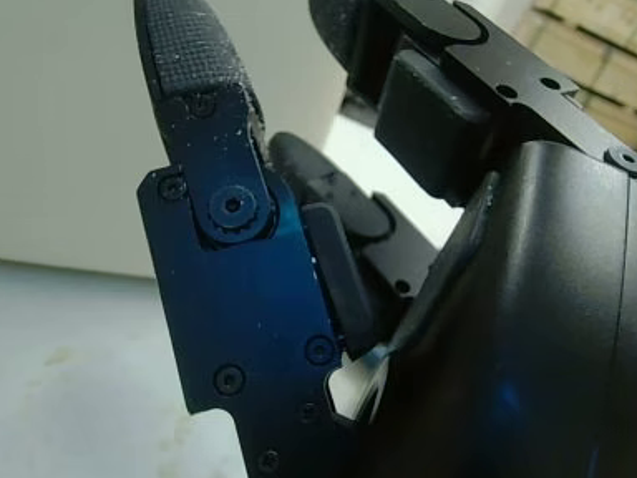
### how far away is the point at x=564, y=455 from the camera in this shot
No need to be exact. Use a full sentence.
The range from the camera to the point at x=564, y=455 is 2 inches.

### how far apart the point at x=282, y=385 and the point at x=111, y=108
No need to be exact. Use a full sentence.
The distance from the point at x=282, y=385 to the point at x=111, y=108 is 5 inches.

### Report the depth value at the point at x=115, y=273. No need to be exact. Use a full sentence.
The camera sees the point at x=115, y=273 at a depth of 8 inches.

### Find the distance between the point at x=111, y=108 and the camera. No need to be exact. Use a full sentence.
The z-distance from the camera to the point at x=111, y=108 is 7 inches.

